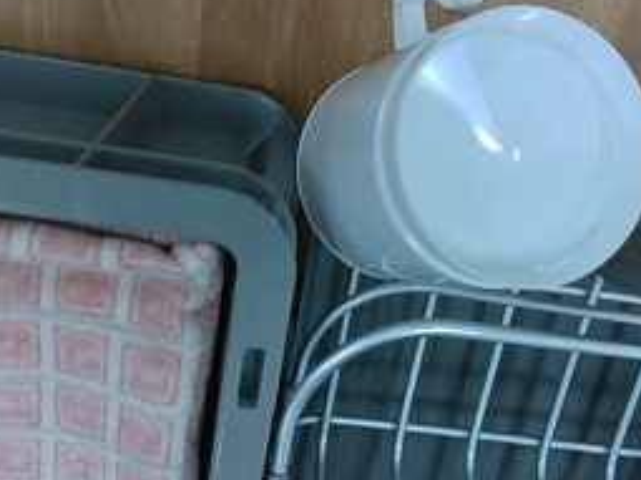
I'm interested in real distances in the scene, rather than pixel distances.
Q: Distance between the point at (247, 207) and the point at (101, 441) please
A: 10.3 cm
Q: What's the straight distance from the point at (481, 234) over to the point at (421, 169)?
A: 2.1 cm
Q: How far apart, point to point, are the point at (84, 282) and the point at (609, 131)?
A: 15.3 cm
